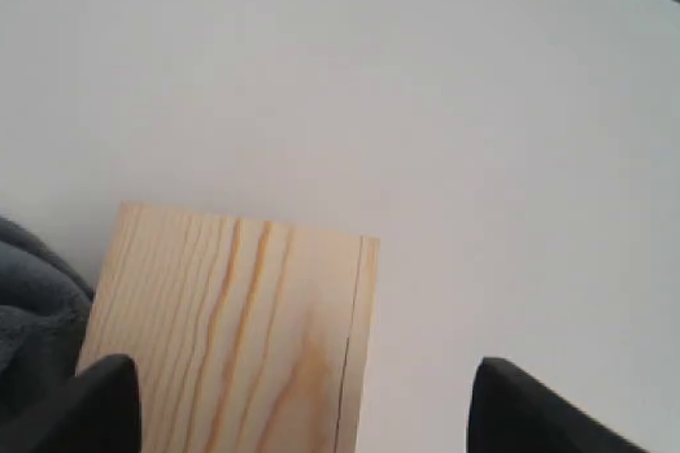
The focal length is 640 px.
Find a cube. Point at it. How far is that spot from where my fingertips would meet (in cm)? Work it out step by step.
Where the fingertips would meet: at (303, 437), depth ≈ 12.0 cm
Cube: at (234, 358), depth ≈ 16.5 cm
Forward = object depth - fingertip depth = 16.5 - 12.0 = 4.5 cm
Right of the fingertips ≈ -1.7 cm
Down from the fingertips ≈ -0.8 cm
Distance = √(forward² + right² + down²) = √(4.5² + (-1.7)² + (-0.8)²) = 4.9 cm
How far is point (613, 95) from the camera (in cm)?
27.2
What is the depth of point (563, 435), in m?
0.087
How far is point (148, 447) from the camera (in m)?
0.160
